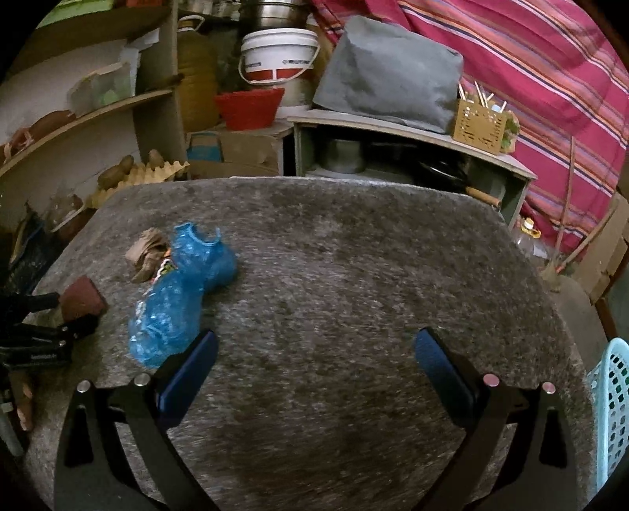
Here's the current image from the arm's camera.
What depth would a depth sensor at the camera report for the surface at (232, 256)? The surface at (232, 256) sits about 20.3 cm away.
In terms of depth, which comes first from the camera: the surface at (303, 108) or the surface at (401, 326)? The surface at (401, 326) is the nearer one.
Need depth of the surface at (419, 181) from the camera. Approximately 70.1 cm.
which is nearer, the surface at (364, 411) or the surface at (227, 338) the surface at (364, 411)
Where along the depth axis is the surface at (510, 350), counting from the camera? Depth: 14.6 cm.
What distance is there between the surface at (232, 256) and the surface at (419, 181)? Looks like 68.8 cm.
